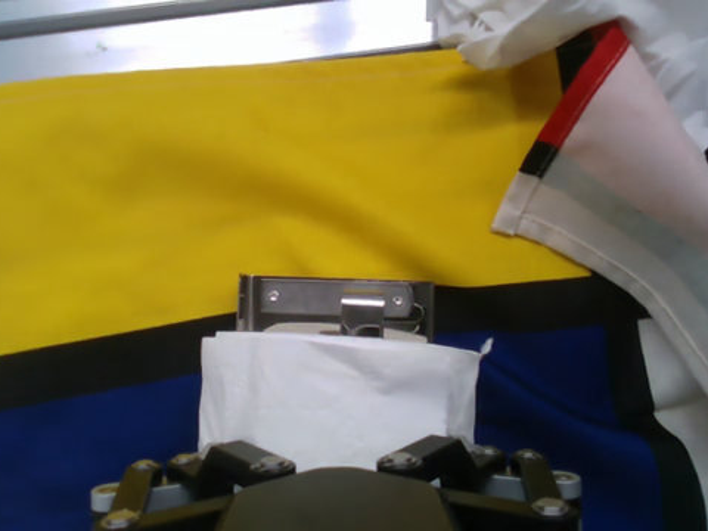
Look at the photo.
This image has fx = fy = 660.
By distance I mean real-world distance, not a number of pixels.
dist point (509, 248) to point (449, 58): 4.3 inches
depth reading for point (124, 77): 13.6 inches
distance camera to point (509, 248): 14.2 inches
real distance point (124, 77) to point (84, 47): 1.0 inches
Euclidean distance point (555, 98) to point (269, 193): 6.5 inches
